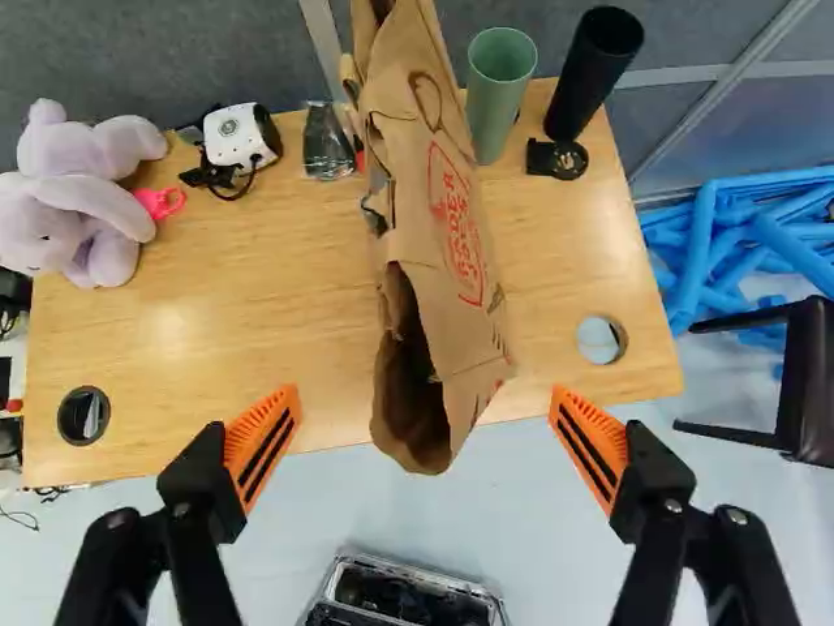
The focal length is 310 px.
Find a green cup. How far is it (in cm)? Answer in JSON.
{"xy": [501, 90], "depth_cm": 39.6}
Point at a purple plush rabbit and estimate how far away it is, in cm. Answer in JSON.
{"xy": [80, 197], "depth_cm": 39.6}
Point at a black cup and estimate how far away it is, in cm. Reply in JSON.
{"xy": [592, 71], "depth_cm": 41.8}
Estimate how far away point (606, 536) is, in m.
1.064
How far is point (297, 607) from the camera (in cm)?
103.8
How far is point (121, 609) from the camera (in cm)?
8.1
